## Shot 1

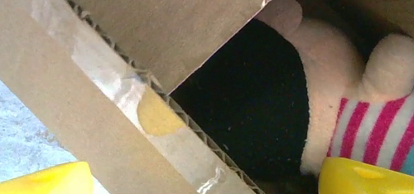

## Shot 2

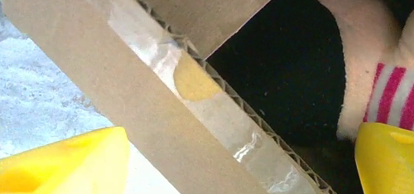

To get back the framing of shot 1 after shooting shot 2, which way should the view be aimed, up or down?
up
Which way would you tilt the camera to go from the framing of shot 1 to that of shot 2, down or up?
down
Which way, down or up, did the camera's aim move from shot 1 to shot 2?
down
